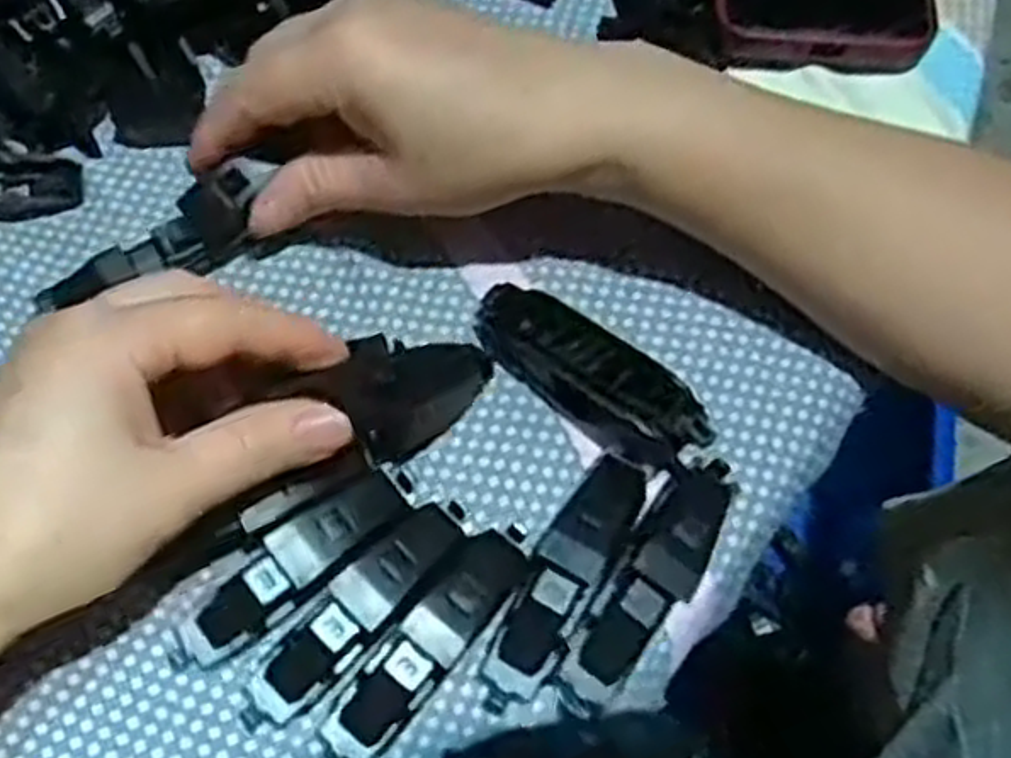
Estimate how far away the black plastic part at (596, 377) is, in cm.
34.2
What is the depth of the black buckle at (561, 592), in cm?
31.1
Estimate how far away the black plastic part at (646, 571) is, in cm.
30.9
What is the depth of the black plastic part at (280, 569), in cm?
31.8
